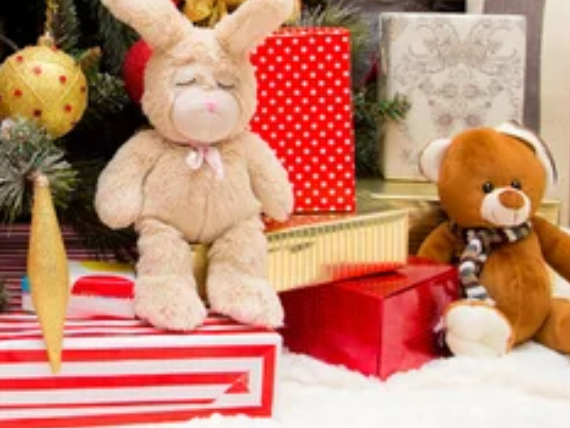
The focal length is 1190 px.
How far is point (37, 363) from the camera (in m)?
0.976
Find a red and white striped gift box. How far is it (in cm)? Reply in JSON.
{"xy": [89, 377], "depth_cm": 99.0}
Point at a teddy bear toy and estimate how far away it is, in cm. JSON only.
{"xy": [196, 160], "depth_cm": 107.6}
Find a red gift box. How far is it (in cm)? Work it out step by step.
Pixel: (309, 113)
Edge pixels: (297, 28), (324, 211)
Size in the image = sqrt((324 - 297)**2 + (211 - 28)**2) = 185 px
Actual size ~ 19.2 cm
Depth = focal length * actual size / size in the image = 1190 * 19.2 / 185 = 123.5 cm
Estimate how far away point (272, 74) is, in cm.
123.0
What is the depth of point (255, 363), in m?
1.015
